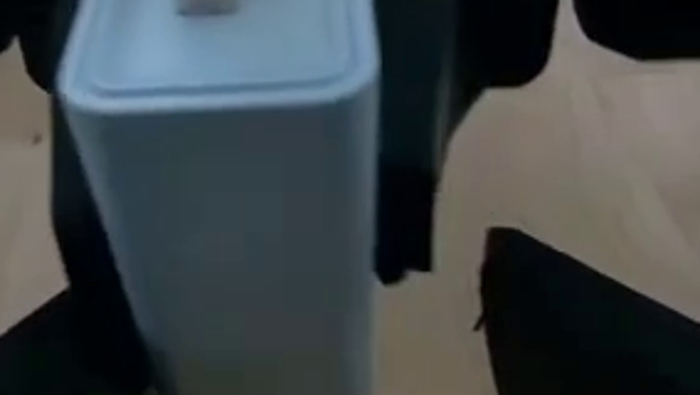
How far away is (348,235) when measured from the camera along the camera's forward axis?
0.067 meters

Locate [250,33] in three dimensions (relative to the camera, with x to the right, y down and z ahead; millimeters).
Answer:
(-8, -12, 60)

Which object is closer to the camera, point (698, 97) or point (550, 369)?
point (550, 369)

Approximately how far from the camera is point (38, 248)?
314mm

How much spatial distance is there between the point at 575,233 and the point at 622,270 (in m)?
0.022

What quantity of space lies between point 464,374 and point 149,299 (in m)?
0.205

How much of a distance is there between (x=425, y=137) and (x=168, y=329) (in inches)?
1.18

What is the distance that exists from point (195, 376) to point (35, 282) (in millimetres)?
245

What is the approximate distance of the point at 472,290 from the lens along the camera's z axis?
28.9 centimetres

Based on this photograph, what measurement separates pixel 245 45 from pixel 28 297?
0.875 ft

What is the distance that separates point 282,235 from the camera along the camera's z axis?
66mm

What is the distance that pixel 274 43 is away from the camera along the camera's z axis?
59 millimetres

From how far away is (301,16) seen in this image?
6.1cm

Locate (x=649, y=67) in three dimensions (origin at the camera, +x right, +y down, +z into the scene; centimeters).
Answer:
(13.7, -6.1, 38.3)

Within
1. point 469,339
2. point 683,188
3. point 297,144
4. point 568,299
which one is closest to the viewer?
point 297,144

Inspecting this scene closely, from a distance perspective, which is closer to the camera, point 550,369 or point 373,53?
point 373,53

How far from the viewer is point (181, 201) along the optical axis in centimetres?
6.2

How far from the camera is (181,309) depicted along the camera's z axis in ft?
0.236

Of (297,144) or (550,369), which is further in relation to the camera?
(550,369)

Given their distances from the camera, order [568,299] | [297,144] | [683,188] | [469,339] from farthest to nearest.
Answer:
[683,188]
[469,339]
[568,299]
[297,144]

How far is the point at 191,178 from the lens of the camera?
2.39 inches

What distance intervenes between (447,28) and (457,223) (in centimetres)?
23.7

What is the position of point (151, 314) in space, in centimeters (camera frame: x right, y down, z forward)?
(-1.8, 1.1, 7.2)
